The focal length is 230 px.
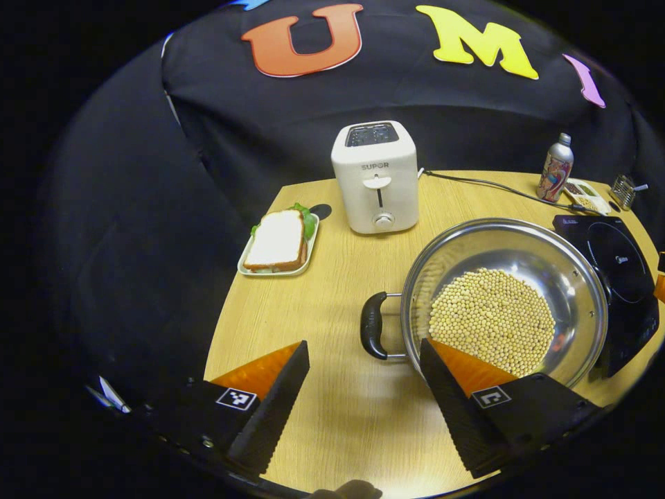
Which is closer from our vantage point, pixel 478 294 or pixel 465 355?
pixel 465 355

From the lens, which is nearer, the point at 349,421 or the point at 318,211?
the point at 349,421

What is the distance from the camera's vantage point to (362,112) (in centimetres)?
50.9

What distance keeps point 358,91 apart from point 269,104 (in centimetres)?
25.2

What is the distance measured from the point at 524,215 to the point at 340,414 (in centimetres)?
49.5

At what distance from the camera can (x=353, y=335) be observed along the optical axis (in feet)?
0.88

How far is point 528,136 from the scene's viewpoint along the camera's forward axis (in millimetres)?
421

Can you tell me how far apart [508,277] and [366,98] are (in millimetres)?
594

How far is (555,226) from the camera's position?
0.768 ft

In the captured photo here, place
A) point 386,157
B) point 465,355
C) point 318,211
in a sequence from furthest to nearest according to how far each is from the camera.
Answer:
1. point 318,211
2. point 386,157
3. point 465,355

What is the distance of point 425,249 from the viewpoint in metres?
0.25

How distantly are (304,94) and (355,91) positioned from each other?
0.460 ft

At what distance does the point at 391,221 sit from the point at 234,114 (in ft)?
1.99

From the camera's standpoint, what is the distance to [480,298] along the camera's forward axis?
24.0cm

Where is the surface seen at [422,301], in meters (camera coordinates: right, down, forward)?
(0.103, 0.070, 0.235)

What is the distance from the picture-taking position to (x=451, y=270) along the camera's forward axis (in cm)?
26.4

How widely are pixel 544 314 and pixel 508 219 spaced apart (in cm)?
16.2

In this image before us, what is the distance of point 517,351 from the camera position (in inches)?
6.73

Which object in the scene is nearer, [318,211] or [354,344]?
[354,344]

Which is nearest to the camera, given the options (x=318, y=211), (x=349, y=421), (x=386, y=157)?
(x=349, y=421)

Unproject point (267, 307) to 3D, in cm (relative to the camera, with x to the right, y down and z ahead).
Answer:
(-10.7, 10.3, 33.3)

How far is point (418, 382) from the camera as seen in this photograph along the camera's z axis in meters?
0.20

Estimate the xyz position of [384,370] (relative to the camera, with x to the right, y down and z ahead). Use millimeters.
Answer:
(56, 165, 225)
